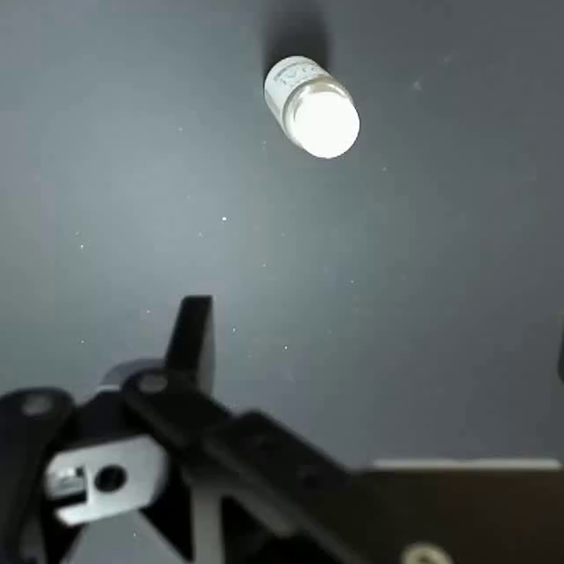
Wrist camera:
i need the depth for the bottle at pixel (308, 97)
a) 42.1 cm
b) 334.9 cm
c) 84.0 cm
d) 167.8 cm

a

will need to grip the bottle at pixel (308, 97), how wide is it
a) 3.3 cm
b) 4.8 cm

b

